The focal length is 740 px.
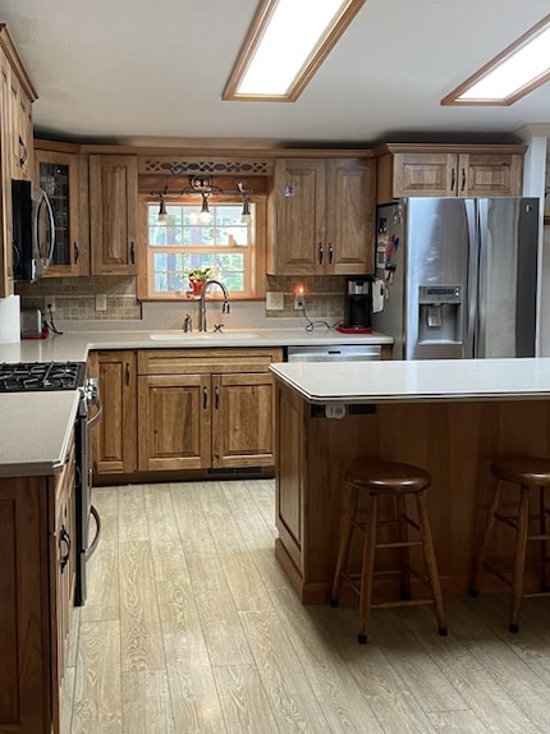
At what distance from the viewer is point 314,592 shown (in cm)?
310

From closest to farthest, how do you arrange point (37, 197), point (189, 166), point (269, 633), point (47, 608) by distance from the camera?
point (47, 608) < point (269, 633) < point (37, 197) < point (189, 166)

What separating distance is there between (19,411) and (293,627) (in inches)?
52.5

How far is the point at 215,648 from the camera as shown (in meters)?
2.74

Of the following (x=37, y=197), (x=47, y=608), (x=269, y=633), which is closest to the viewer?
(x=47, y=608)

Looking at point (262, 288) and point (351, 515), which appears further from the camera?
point (262, 288)

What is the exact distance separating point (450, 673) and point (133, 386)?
8.37 feet

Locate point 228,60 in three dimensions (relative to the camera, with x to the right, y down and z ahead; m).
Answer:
(-0.23, -1.51, 3.55)

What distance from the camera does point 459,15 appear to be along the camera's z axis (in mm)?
3200

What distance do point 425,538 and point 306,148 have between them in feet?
10.0

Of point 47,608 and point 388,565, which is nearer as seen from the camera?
point 47,608

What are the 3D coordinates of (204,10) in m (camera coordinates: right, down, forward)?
(-0.29, -1.48, 2.99)

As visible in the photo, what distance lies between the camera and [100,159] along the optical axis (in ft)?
15.2

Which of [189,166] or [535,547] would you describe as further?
[189,166]

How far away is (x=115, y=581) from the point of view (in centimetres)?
327

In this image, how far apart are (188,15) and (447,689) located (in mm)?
2738

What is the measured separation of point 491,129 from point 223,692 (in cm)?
392

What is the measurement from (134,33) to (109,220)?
1.66 metres

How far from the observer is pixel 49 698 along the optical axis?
6.48 ft

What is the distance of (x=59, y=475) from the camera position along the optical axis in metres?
2.09

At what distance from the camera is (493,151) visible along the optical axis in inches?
192

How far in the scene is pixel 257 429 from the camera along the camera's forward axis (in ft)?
15.5

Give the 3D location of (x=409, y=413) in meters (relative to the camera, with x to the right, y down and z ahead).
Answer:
(0.55, 0.19, 3.13)
